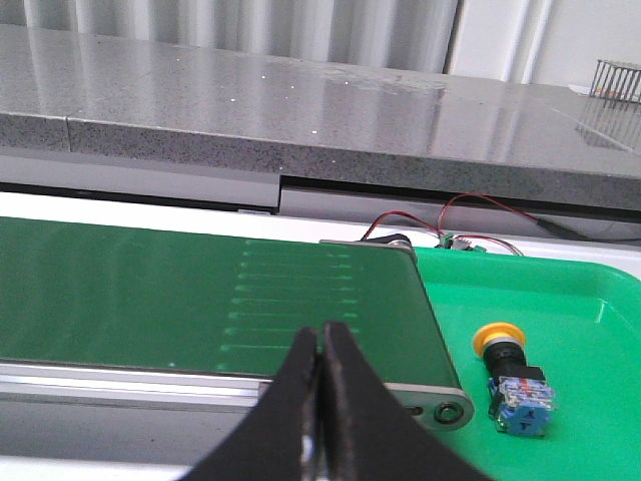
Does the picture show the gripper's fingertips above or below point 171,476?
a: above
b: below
a: above
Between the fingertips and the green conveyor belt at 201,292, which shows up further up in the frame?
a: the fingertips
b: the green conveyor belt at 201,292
b: the green conveyor belt at 201,292
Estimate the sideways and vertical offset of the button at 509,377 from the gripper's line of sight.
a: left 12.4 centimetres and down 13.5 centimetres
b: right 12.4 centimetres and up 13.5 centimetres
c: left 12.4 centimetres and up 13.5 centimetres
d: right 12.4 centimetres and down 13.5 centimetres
d: right 12.4 centimetres and down 13.5 centimetres
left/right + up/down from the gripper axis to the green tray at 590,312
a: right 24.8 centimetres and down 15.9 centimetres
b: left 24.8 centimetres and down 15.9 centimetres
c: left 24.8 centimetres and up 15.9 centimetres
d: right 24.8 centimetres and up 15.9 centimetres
a: right 24.8 centimetres and down 15.9 centimetres
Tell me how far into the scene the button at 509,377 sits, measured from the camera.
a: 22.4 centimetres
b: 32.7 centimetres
b: 32.7 centimetres
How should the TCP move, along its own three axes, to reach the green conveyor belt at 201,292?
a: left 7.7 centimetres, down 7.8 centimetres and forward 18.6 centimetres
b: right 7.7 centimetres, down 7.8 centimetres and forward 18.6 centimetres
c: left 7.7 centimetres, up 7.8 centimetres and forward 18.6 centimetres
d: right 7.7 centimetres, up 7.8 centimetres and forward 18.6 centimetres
a: left 7.7 centimetres, down 7.8 centimetres and forward 18.6 centimetres
